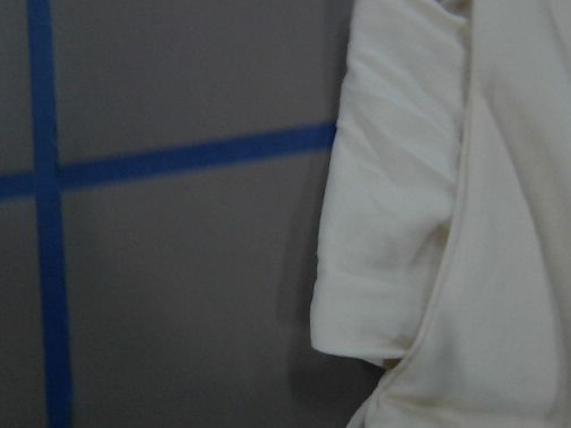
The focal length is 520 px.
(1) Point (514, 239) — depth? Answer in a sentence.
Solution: From the viewpoint of this photo, point (514, 239) is 19.6 centimetres away.
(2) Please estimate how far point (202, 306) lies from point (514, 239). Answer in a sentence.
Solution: A string stretched from point (202, 306) to point (514, 239) would measure 12.0 centimetres.
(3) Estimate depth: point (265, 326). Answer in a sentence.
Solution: The estimated depth of point (265, 326) from the camera is 19.4 centimetres.
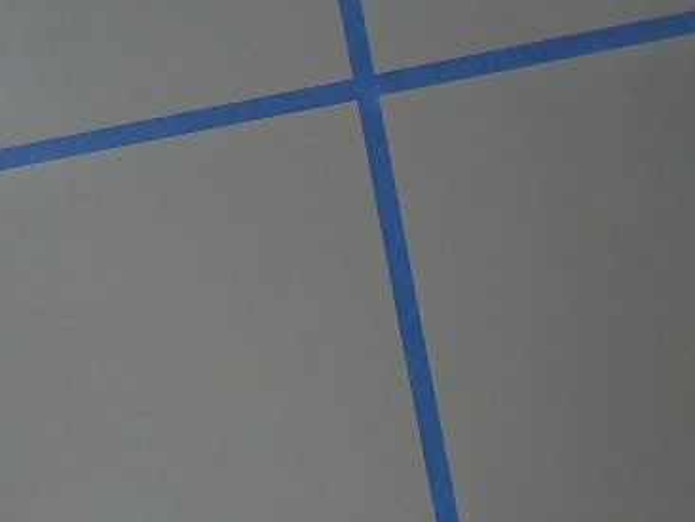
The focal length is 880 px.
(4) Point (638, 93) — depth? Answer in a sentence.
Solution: From the viewpoint of this photo, point (638, 93) is 39.5 centimetres away.
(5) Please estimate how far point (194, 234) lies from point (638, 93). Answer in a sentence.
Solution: A string stretched from point (194, 234) to point (638, 93) would measure 20.7 centimetres.
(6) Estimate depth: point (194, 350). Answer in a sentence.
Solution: The estimated depth of point (194, 350) from the camera is 39.6 centimetres.
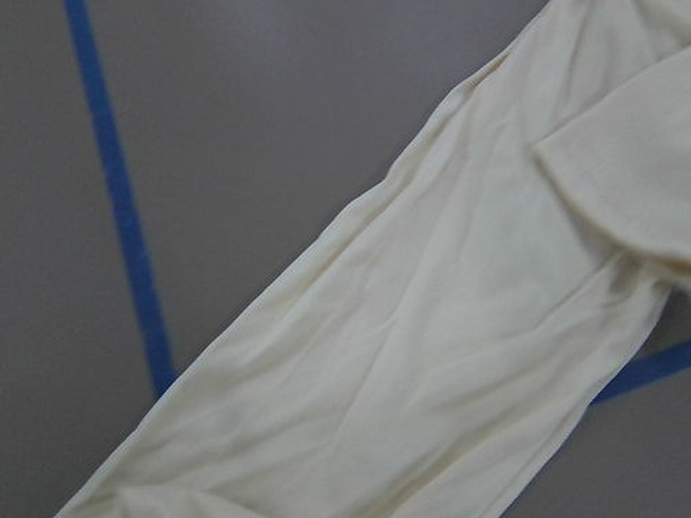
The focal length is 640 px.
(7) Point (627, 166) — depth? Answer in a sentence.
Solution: From the viewpoint of this photo, point (627, 166) is 28.2 centimetres away.
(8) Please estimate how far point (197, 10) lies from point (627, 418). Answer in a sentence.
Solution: A string stretched from point (197, 10) to point (627, 418) would measure 28.1 centimetres.
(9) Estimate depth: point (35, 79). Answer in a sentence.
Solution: The estimated depth of point (35, 79) from the camera is 32.5 centimetres.
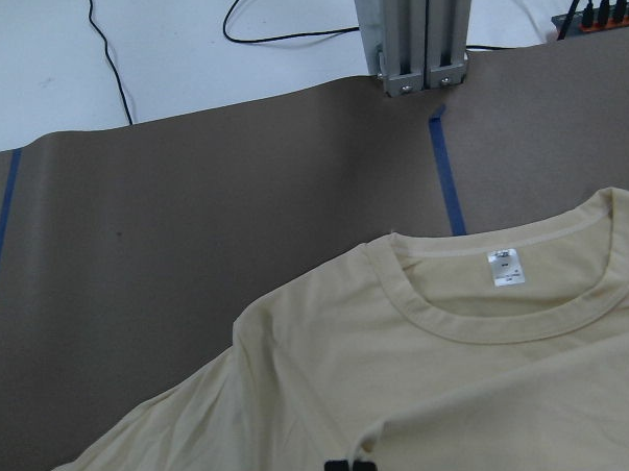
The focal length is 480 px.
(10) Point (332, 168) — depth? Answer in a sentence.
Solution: From the viewpoint of this photo, point (332, 168) is 40.2 centimetres away.
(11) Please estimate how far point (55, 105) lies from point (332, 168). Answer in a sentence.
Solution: A string stretched from point (55, 105) to point (332, 168) would measure 44.7 centimetres.
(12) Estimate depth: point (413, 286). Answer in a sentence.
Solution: The estimated depth of point (413, 286) from the camera is 35.1 centimetres.
